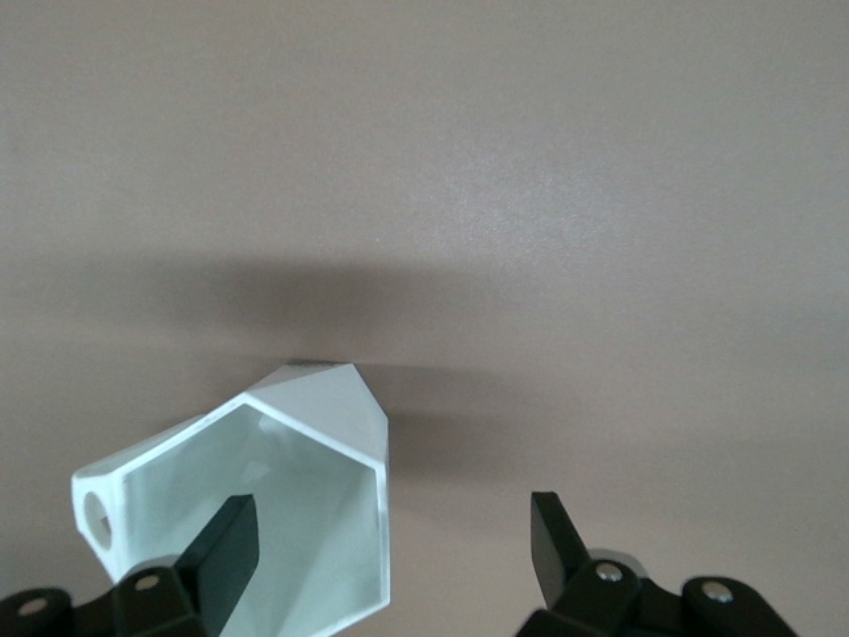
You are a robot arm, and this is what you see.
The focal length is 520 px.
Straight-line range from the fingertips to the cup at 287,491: 0.09 m.
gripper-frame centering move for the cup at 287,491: Left: 0.05 m; down: 0.03 m.
